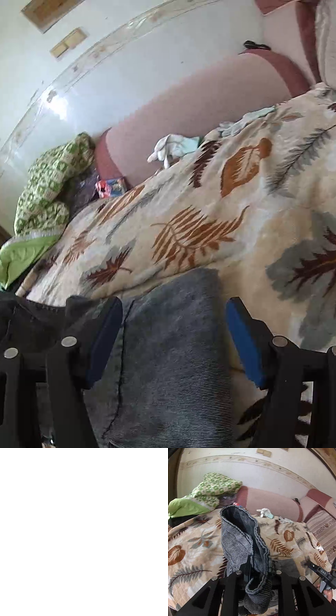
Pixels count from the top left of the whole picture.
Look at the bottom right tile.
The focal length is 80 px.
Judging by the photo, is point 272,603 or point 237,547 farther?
point 272,603

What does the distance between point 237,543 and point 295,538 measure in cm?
56.3

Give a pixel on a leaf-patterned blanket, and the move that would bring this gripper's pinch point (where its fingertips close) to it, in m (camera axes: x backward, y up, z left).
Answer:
(193, 551), offset (-0.150, -0.039, 0.276)

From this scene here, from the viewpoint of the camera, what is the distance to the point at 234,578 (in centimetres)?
6.7

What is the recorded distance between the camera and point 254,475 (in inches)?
29.24

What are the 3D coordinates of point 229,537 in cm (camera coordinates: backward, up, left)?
(-13.3, -1.0, 3.9)

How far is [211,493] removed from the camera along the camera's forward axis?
500mm

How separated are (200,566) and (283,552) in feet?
1.376

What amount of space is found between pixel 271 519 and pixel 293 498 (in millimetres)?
631

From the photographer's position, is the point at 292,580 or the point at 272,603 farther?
the point at 272,603

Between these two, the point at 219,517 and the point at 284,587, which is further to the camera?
the point at 219,517

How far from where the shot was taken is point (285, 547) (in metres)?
0.451

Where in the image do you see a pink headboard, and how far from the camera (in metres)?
(270, 502), 0.712 metres

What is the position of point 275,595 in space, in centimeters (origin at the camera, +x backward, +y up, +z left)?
(-20.0, -21.7, -7.9)

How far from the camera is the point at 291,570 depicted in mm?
295

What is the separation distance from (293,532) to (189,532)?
2.510ft

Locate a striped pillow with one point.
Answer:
(335, 530)

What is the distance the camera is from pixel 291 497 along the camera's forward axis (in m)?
0.961

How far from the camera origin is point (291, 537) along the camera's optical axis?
556 mm

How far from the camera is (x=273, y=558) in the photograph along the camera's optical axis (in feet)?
1.170
